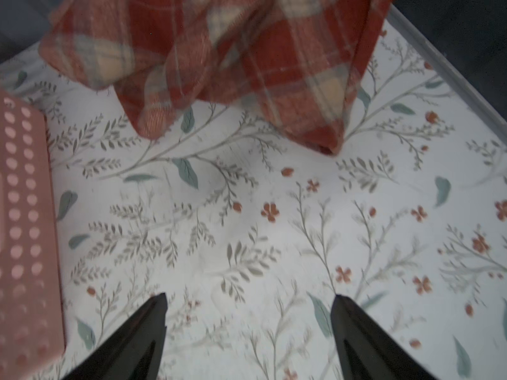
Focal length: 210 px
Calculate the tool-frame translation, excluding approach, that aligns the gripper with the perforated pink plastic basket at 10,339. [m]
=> left 0.189 meters; down 0.084 meters
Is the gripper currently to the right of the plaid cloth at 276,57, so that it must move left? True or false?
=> false
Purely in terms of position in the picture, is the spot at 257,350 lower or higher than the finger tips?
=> lower
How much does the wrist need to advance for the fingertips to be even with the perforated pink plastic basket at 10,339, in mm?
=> ~34 millimeters
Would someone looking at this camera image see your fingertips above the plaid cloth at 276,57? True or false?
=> false
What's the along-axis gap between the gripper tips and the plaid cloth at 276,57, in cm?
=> ~16.0 centimeters
